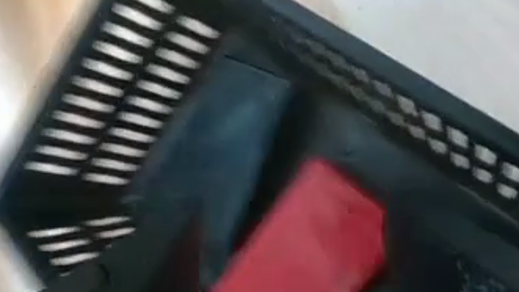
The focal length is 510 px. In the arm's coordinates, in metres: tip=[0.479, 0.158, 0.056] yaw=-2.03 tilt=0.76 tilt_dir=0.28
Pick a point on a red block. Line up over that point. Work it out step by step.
Red block: at (309, 259)
Where the gripper would land: (369, 214)
Gap right in the picture ≈ -0.018 m
Gap up in the picture ≈ -0.013 m
Picture right, in the arm's axes = (cos(yaw), sin(yaw)) = (cos(-2.03), sin(-2.03)) = (-0.443, -0.896)
Picture up, in the arm's axes = (-sin(yaw), cos(yaw)) = (0.896, -0.443)
Move = gap right × picture right + gap up × picture up = -0.018 × (-0.443, -0.896) + (-0.013) × (0.896, -0.443) = (-0.004, 0.022) m
Target = tip + move = (0.479, 0.158) + (-0.004, 0.022) = (0.475, 0.180) m
Length of the move = √((-0.004)² + 0.022²) = 0.022 m
Lined up to begin with (within 0.02 m)? 0.022 ≥ 0.02, so no
